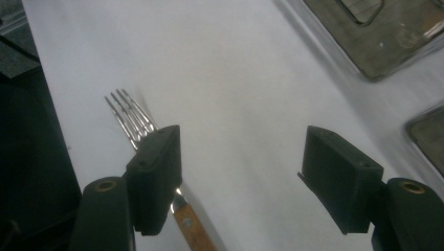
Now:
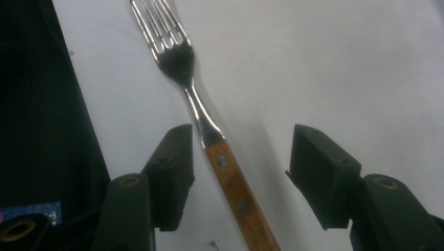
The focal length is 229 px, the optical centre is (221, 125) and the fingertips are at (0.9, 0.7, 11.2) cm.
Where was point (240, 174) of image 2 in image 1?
[202, 232]
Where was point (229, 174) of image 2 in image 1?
[193, 232]
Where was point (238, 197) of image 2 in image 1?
[201, 250]
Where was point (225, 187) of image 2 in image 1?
[191, 244]
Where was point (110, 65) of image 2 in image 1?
[99, 155]
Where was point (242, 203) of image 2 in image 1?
out of view
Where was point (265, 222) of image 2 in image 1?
out of view
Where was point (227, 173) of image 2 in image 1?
[191, 232]
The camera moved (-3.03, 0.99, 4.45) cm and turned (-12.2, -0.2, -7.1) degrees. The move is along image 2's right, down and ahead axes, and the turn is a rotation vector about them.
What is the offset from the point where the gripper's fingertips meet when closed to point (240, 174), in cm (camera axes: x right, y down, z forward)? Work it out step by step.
Same point in image 1: (202, 232)
Lens distortion: small
With the camera's turn undone = (202, 232) rotated by (12.2, 0.2, 7.1) degrees = (195, 174)
Shift in x = 195 - 240 = -45 px
Pixels from centre = 195 - 221 = -26 px
Depth = (focal length × move right - pixels from centre × move ahead) / shift = (229 × (-3.03) - (-26) × 4.45) / (-45) = (-693.87 - (-115.7)) / (-45) = -578.17 / (-45) = 12.8 cm
Right of the camera = (x - centre x) × depth / focal length = (240 - 221) × 12.8 / 229 = 1.1 cm
Down from the camera = (y - centre y) × depth / focal length = (174 - 125) × 12.8 / 229 = 2.7 cm
From the fingertips = (right, down, depth) - fingertips = (1.1, 2.7, 12.8) - (0.9, 0.7, 11.2) = (0.2, 2.0, 1.6) cm
Would the fingertips close on that exact spot? no
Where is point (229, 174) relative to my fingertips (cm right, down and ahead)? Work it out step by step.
Same point in image 1: (193, 232)
Lens distortion: small
With the camera's turn undone = (193, 232) rotated by (12.2, 0.2, 7.1) degrees = (187, 173)
Shift in x = 187 - 229 = -42 px
Pixels from centre = 187 - 221 = -34 px
Depth = (focal length × move right - pixels from centre × move ahead) / shift = (229 × (-3.03) - (-34) × 4.45) / (-42) = (-693.87 - (-151.3)) / (-42) = -542.57 / (-42) = 12.9 cm
Right of the camera = (x - centre x) × depth / focal length = (229 - 221) × 12.9 / 229 = 0.5 cm
Down from the camera = (y - centre y) × depth / focal length = (174 - 125) × 12.9 / 229 = 2.8 cm
From the fingertips = (right, down, depth) - fingertips = (0.5, 2.8, 12.9) - (0.9, 0.7, 11.2) = (-0.4, 2.1, 1.7) cm
Would the fingertips close on that exact spot? no
